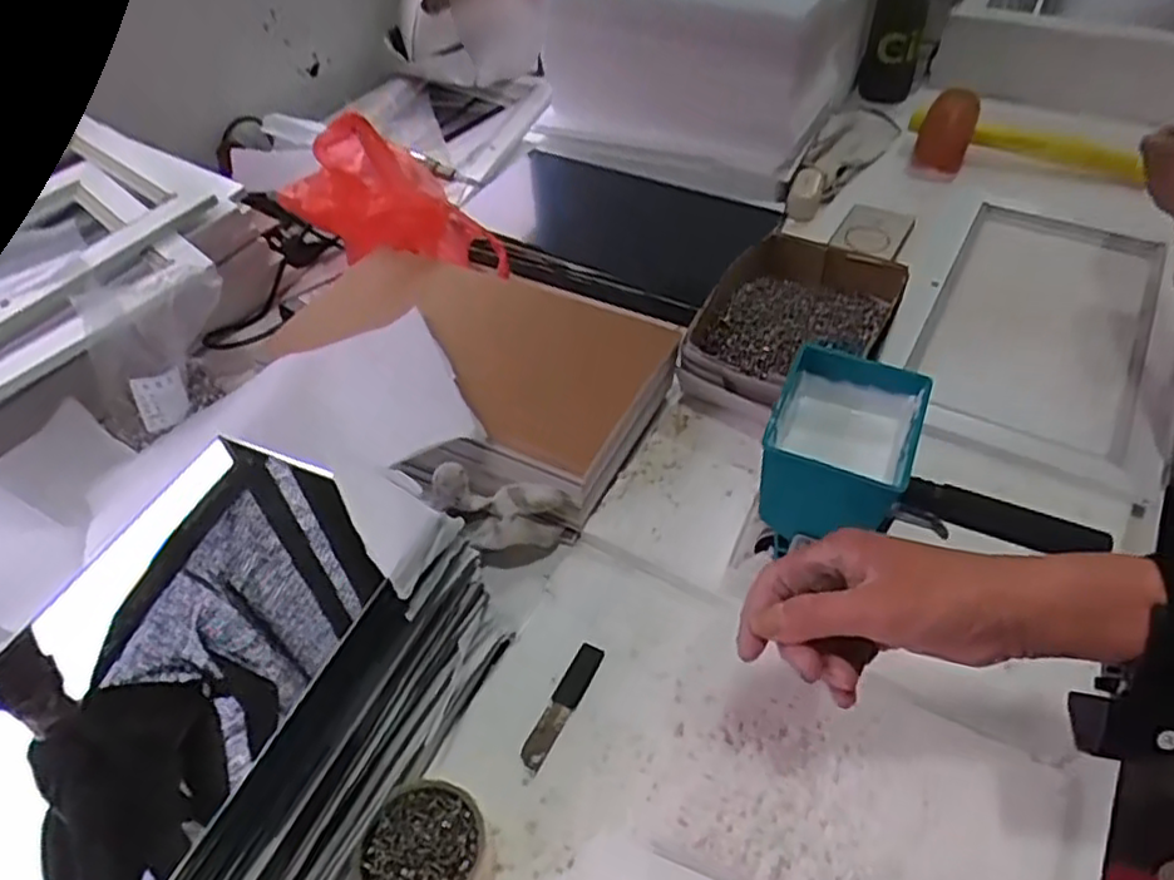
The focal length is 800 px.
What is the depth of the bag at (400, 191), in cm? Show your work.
Edge pixels: (326, 127), (506, 278)
True span ≈ 27.7 cm
Span in pixels = sqrt((506 - 326)^2 + (278 - 127)^2) = 235 px
Depth = focal length * true span / span in pixels = 800 * 27.7 / 235 = 94.3 cm
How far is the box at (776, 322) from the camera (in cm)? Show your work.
Edge pixels: (701, 308), (877, 352)
True span ≈ 18.4 cm
Span in pixels = sqrt((877 - 701)^2 + (352 - 308)^2) = 181 px
Depth = focal length * true span / span in pixels = 800 * 18.4 / 181 = 81.3 cm
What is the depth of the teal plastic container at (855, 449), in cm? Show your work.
Edge pixels: (832, 348), (779, 556)
True span ≈ 14.9 cm
Span in pixels = sqrt((832 - 779)^2 + (556 - 348)^2) = 215 px
Depth = focal length * true span / span in pixels = 800 * 14.9 / 215 = 55.4 cm
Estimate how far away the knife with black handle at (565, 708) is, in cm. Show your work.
Edge pixels: (595, 646), (526, 767)
True span ≈ 10.3 cm
Span in pixels = sqrt((595 - 526)^2 + (767 - 646)^2) = 139 px
Depth = focal length * true span / span in pixels = 800 * 10.3 / 139 = 59.3 cm
